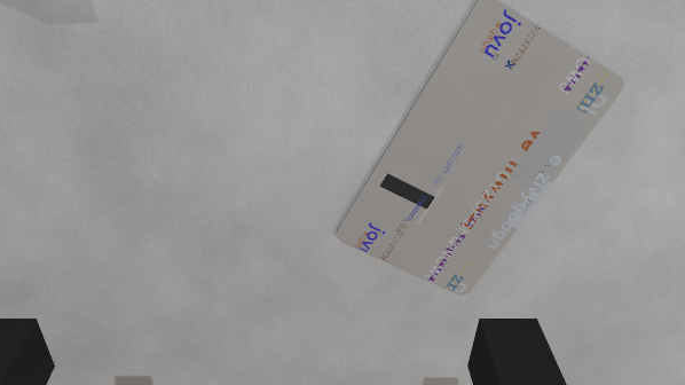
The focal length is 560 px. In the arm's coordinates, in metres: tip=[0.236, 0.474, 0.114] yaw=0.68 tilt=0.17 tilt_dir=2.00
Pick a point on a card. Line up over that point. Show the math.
Card: at (479, 148)
Where the gripper would land: (268, 203)
Gap right in the picture ≈ 0.066 m
Gap up in the picture ≈ 0.018 m
Picture right, in the arm's axes = (cos(yaw), sin(yaw)) = (cos(0.68), sin(0.68)) = (0.778, 0.629)
Picture up, in the arm's axes = (-sin(yaw), cos(yaw)) = (-0.629, 0.778)
Move = gap right × picture right + gap up × picture up = 0.066 × (0.778, 0.629) + 0.018 × (-0.629, 0.778) = (0.040, 0.056) m
Goal = tip + move = (0.236, 0.474) + (0.040, 0.056) = (0.276, 0.530) m
Distance to move = √(0.040² + 0.056²) = 0.069 m
Lined up to begin with (within 0.02 m)? 0.069 ≥ 0.02, so no
